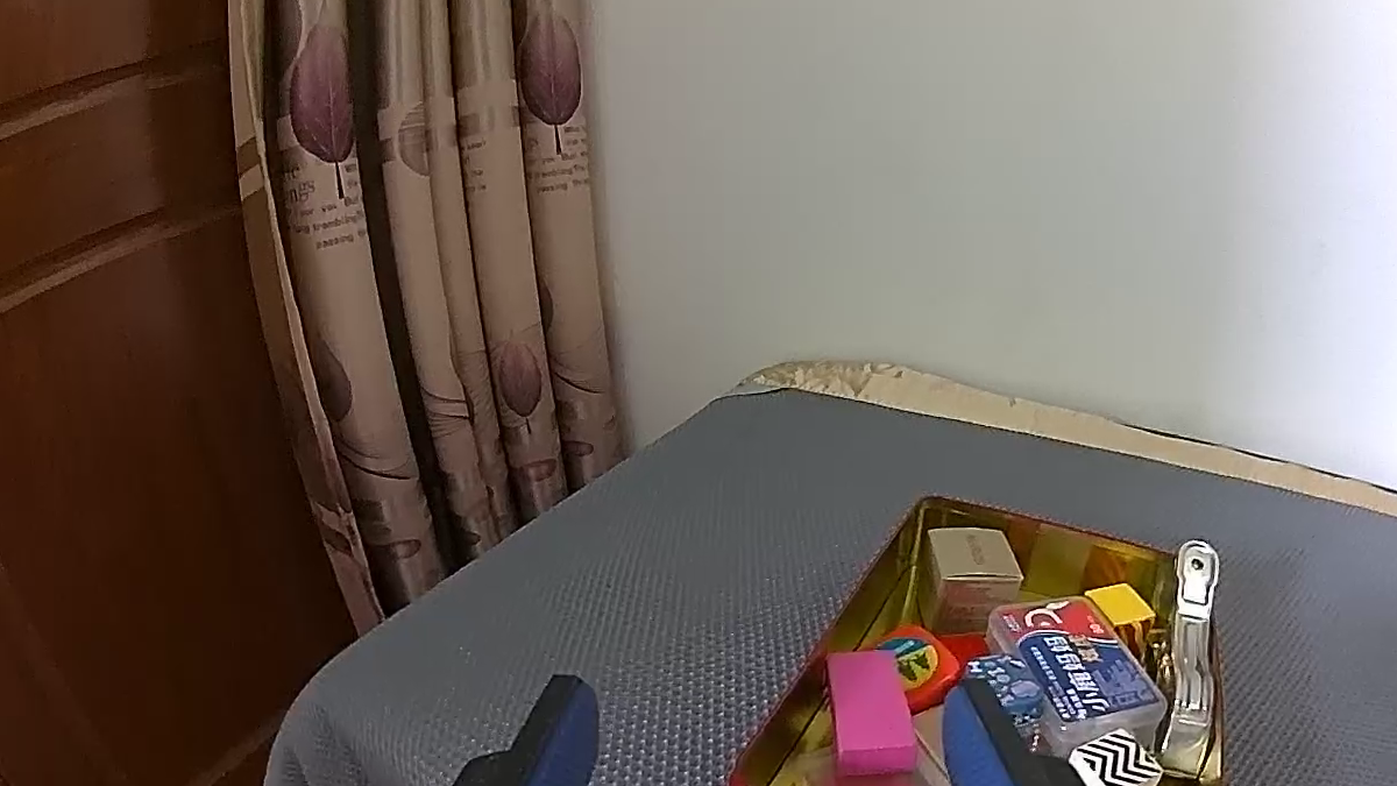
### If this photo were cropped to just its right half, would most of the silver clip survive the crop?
Yes

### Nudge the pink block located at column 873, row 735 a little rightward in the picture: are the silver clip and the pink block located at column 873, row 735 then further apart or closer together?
Closer together

